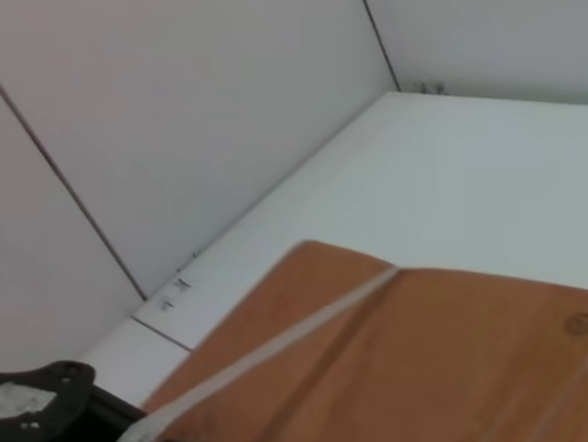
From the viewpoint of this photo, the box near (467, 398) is 45.3cm away.
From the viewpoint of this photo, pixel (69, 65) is 74.8cm away.
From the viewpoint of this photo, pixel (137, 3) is 76.6cm away.
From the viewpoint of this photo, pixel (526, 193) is 67.5cm away.
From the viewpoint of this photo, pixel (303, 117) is 90.2cm away.
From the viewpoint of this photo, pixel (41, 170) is 75.9cm away.
